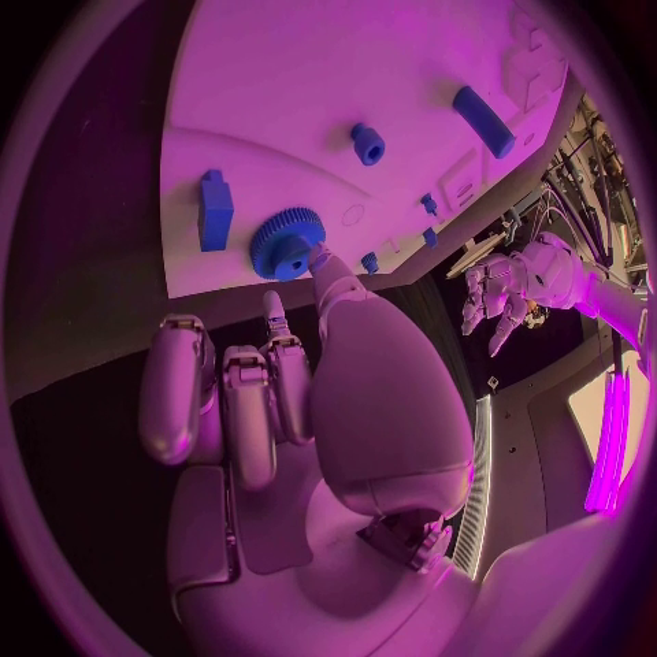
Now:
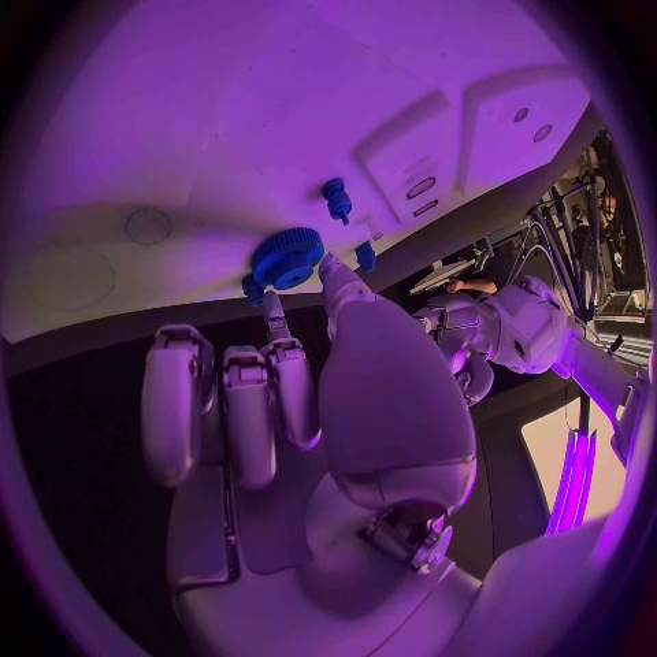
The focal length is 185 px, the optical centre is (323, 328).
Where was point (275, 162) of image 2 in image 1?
[410, 188]
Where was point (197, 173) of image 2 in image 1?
[386, 190]
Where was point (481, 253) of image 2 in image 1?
[510, 225]
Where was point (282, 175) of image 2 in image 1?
[410, 194]
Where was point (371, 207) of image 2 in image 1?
[437, 205]
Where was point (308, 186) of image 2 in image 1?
[416, 198]
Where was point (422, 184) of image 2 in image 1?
[464, 188]
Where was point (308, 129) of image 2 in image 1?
[425, 174]
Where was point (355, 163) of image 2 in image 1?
[436, 185]
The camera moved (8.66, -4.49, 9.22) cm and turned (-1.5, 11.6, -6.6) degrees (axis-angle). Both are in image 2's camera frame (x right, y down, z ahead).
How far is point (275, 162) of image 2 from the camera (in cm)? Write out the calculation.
In image 1: (410, 188)
Lens distortion: too large to triangulate
Depth by eye ≈ 6.7 cm
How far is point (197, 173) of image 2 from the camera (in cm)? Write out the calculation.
In image 1: (386, 190)
Lens distortion: too large to triangulate
Depth by eye ≈ 5.3 cm
